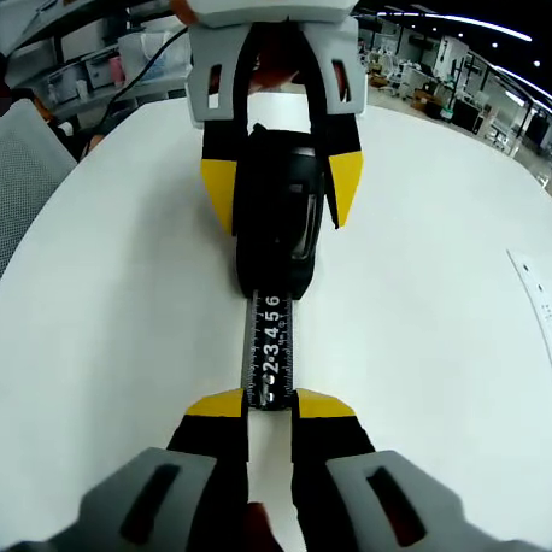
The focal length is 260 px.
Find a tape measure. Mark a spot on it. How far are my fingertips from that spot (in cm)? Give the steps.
Where the fingertips would meet: at (281, 387), depth: about 12.5 cm
Tape measure: at (268, 386), depth: about 11.8 cm
Ahead = object depth - fingertip depth = 11.8 - 12.5 = -0.7 cm
Right of the fingertips: about -0.7 cm
Down from the fingertips: about -0.5 cm
Straight-line distance = sqrt(ahead^2 + right^2 + down^2) = sqrt((-0.7)^2 + (-0.7)^2 + (-0.5)^2) = 1.1 cm
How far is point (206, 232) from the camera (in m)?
0.195
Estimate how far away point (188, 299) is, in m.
0.158
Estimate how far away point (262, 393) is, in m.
0.115
